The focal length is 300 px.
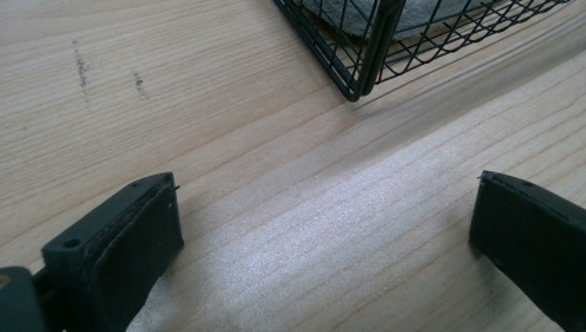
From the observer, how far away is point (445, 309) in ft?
0.286

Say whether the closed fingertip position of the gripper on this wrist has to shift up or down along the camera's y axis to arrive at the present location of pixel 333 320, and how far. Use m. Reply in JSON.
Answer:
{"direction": "down", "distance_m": 0.037}

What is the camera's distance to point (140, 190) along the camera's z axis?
72 millimetres

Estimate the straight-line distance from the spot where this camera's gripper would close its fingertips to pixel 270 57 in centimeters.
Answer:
6.0

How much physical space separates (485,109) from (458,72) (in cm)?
2.0

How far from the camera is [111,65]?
12.8cm

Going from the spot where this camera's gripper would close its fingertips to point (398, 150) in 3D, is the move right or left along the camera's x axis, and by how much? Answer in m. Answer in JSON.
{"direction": "right", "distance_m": 0.029}

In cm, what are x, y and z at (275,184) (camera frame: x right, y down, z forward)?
(-0.6, 0.6, 10.4)

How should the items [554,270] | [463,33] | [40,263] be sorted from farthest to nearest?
1. [463,33]
2. [40,263]
3. [554,270]

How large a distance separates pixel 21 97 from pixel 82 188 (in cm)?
5.4

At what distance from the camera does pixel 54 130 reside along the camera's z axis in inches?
4.46

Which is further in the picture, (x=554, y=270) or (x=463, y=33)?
(x=463, y=33)

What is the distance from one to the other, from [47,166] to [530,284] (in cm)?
15.1

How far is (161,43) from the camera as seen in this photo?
134mm

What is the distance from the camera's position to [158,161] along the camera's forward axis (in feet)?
0.353

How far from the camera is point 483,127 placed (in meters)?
0.115

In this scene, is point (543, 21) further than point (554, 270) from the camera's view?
Yes

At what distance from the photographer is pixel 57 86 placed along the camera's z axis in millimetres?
123

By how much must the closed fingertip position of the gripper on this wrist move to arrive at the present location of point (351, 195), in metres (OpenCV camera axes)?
(0.010, 0.003, -0.011)

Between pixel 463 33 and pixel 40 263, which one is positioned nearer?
pixel 40 263

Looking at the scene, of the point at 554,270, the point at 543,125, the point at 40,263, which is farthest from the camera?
the point at 543,125

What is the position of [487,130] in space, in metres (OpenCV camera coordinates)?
(0.074, -0.014, 0.114)

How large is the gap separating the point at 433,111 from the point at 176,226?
0.102 m

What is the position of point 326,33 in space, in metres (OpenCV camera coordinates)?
(0.015, -0.061, 0.137)

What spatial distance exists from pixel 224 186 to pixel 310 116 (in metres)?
0.042

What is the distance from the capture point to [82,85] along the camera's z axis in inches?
4.84

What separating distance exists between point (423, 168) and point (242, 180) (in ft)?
0.212
